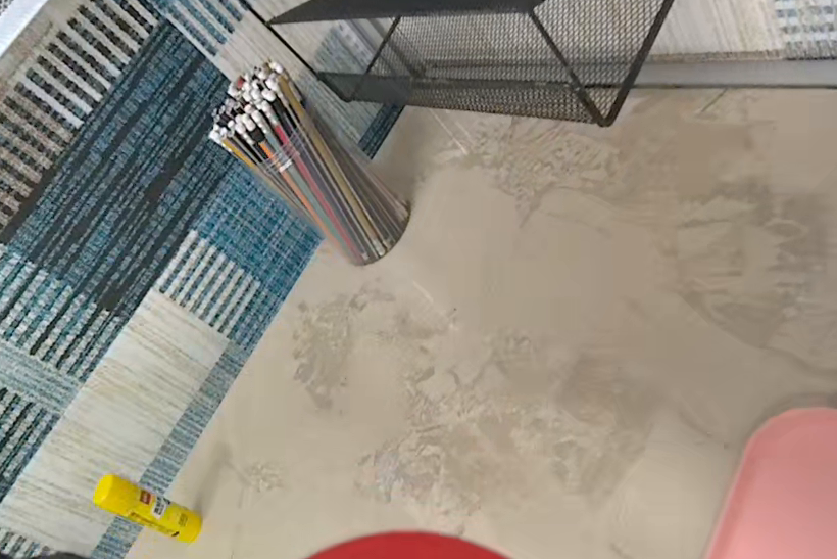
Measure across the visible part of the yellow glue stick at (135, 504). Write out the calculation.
Real size ≈ 9.8 cm
Endpoints: (97, 486), (200, 534)
Apparent size = √((200 − 97)² + (534 − 486)²) = 114 px
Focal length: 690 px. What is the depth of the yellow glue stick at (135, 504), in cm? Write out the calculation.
Distance from the camera = focal length × real size ÷ apparent size = 690 × 9.8 ÷ 114 = 59.3 cm
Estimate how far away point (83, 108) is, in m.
0.651
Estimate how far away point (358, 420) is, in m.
0.571
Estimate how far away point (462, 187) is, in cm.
65.3
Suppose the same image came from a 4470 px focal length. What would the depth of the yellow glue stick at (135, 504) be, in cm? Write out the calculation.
Distance from the camera = focal length × real size ÷ apparent size = 4470 × 9.8 ÷ 114 = 384.3 cm
